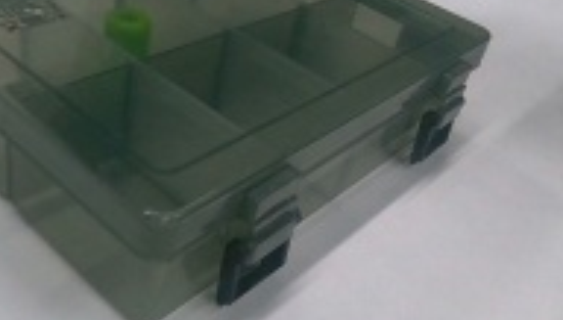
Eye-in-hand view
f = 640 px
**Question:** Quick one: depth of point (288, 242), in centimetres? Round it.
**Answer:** 20 cm

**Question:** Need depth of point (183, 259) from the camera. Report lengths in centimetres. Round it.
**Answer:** 17 cm

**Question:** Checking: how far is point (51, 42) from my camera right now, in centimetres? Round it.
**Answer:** 21 cm

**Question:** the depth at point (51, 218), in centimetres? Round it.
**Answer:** 18 cm

